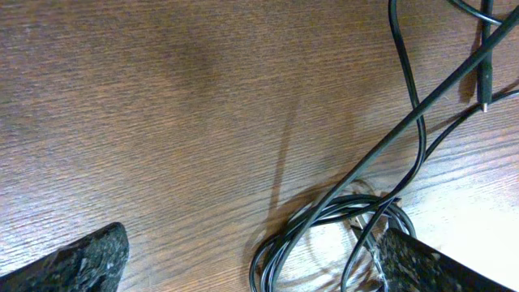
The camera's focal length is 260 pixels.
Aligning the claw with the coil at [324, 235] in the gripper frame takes 4.7 cm right and 6.8 cm down.
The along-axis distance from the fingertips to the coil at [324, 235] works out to 7.0 cm.
